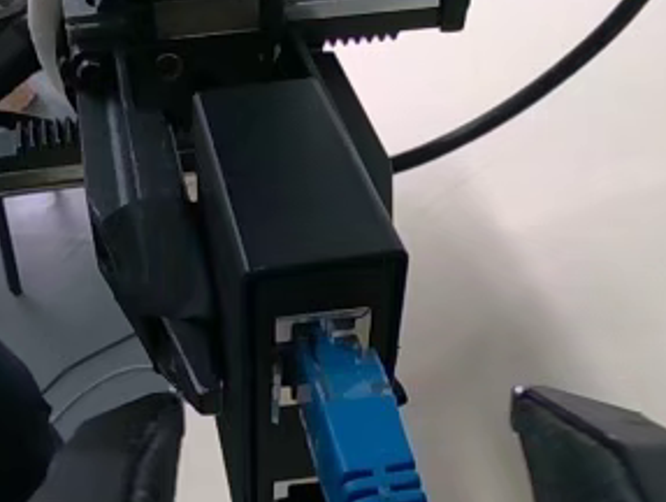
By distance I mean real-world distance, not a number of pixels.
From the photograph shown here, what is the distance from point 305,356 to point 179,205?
0.036m

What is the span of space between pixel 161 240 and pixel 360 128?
43mm

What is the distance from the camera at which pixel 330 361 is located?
10.9cm

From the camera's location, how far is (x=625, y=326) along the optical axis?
271mm

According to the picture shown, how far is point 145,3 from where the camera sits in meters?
0.159

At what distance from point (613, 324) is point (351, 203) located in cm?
17.7

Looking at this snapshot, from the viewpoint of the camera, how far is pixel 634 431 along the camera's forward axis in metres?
0.083

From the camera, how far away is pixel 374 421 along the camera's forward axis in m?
0.103

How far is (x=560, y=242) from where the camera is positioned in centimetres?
30.5

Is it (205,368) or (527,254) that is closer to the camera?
(205,368)

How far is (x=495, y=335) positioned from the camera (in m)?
0.284

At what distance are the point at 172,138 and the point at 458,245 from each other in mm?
188

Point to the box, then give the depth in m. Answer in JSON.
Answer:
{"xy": [300, 256], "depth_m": 0.108}

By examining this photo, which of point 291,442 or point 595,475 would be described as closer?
point 595,475

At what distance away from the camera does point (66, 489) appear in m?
0.075

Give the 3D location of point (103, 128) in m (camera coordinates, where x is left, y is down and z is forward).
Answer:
(0.038, -0.020, 0.151)

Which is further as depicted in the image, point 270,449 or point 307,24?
point 307,24

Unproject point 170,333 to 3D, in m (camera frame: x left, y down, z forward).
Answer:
(0.023, 0.012, 0.127)
